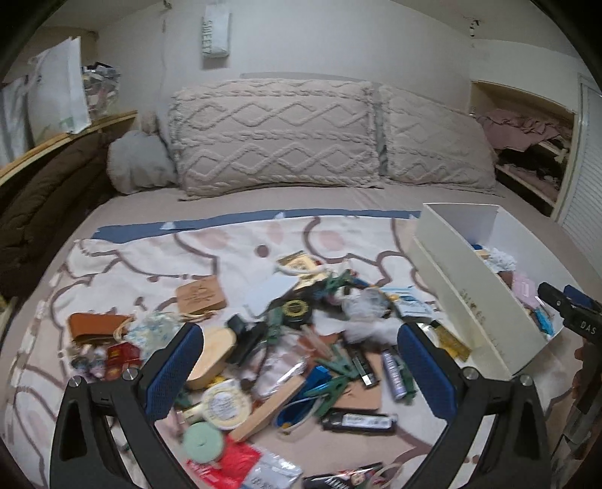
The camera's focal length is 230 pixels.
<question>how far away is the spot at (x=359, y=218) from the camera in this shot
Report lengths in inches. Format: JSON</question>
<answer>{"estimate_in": 17.2}</answer>
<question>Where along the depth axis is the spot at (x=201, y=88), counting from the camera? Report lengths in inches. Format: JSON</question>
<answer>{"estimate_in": 20.5}</answer>
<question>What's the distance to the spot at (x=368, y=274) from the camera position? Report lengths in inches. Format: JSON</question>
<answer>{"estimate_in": 14.6}</answer>
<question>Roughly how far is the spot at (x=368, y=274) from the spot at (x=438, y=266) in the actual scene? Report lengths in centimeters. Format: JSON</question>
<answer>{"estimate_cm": 12.0}</answer>
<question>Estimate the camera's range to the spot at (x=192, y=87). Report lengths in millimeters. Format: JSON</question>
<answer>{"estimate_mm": 520}</answer>
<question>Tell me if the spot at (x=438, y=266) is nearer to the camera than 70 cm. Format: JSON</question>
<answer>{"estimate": true}</answer>
